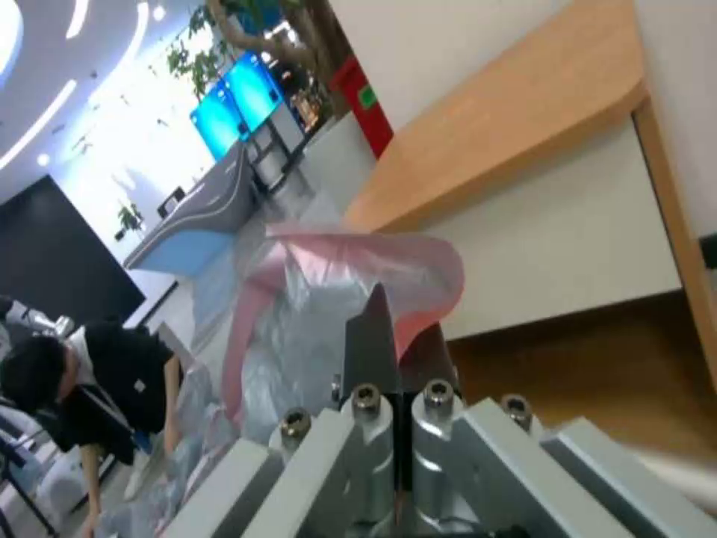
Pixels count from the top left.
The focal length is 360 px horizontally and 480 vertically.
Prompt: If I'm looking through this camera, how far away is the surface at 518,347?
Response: 28.3 inches

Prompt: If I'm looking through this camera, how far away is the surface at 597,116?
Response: 11.6 inches

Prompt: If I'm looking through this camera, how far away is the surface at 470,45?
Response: 25.7 inches

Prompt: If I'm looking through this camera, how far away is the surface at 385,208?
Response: 20.1 inches

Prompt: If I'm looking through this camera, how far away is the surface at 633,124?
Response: 12.0 inches

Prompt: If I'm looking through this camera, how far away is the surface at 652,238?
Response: 13.6 inches

